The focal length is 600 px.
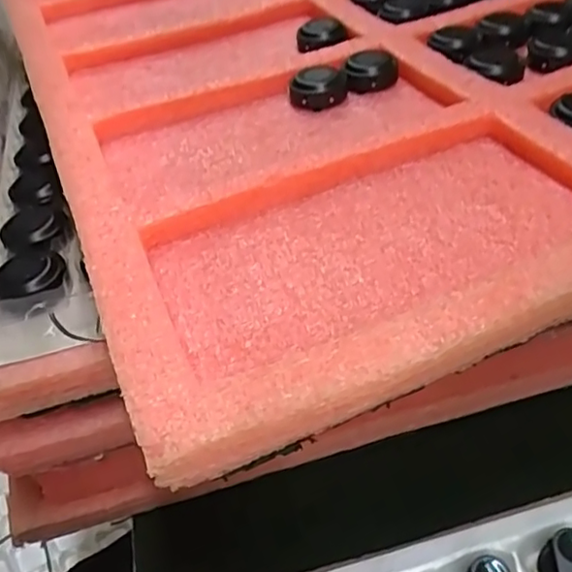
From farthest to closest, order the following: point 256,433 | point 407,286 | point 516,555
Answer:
point 516,555
point 407,286
point 256,433

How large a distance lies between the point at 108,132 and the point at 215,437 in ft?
0.633

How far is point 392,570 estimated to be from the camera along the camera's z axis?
0.284 metres

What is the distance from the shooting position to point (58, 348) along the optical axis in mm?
241

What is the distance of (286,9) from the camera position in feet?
1.255

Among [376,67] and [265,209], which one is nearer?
[265,209]

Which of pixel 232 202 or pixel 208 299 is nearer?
pixel 208 299

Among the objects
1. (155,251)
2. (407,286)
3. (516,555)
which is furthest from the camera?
(516,555)

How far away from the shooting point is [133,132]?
0.299 metres

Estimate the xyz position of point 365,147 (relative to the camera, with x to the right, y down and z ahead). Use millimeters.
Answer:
(33, -58, 251)

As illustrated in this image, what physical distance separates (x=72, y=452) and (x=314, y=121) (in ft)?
0.625

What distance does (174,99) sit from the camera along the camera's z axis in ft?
0.993

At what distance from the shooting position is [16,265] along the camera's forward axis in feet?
0.848

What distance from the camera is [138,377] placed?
0.569 feet

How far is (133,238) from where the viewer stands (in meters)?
0.221

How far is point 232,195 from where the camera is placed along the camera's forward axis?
9.33 inches

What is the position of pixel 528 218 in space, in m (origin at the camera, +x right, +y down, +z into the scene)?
(0.090, -0.025, 0.225)

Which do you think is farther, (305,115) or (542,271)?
(305,115)

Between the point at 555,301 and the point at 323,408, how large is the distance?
7.7 centimetres

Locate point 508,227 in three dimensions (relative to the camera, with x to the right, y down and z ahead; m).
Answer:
(0.082, -0.022, 0.221)

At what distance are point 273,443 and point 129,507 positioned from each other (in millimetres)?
185

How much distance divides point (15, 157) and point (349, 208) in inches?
7.83
